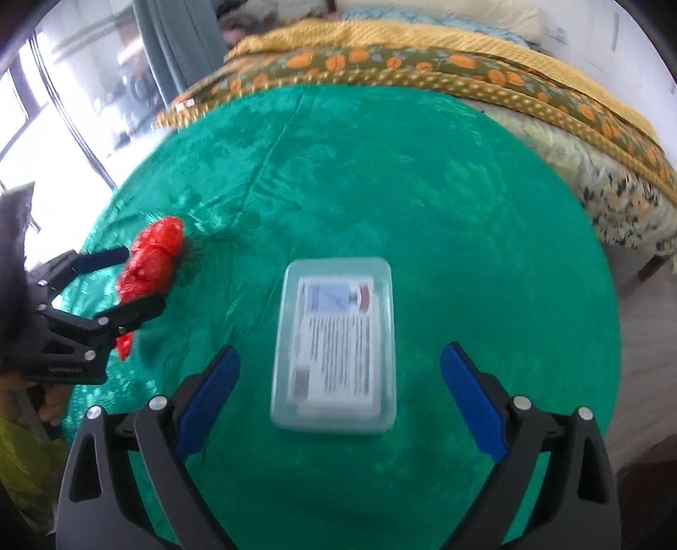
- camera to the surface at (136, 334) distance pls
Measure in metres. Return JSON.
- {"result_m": 0.166}
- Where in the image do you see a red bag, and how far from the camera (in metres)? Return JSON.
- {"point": [152, 258], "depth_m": 0.166}
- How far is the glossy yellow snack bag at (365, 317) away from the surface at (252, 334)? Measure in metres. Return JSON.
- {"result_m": null}
